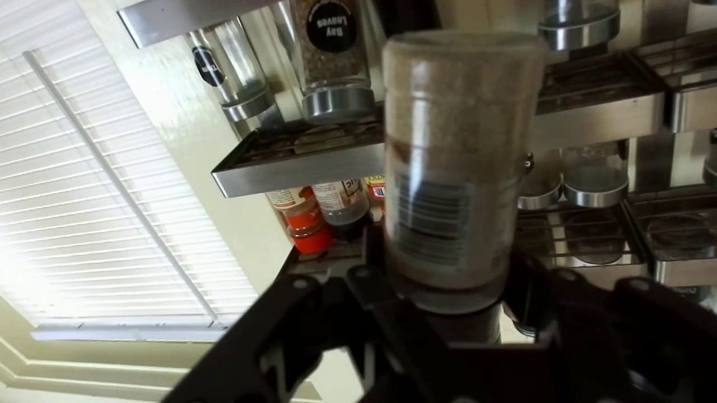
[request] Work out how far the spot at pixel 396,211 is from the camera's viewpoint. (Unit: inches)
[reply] Around 5.1 inches.
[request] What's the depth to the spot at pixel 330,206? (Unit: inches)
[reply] Around 14.5 inches.
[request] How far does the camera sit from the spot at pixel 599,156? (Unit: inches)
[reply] Around 11.4 inches.
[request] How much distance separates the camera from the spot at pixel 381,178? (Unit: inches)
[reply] Around 12.8 inches.
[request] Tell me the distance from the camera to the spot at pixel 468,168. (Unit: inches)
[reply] Around 4.4 inches.
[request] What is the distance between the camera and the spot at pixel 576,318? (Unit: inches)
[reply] Around 3.7 inches.
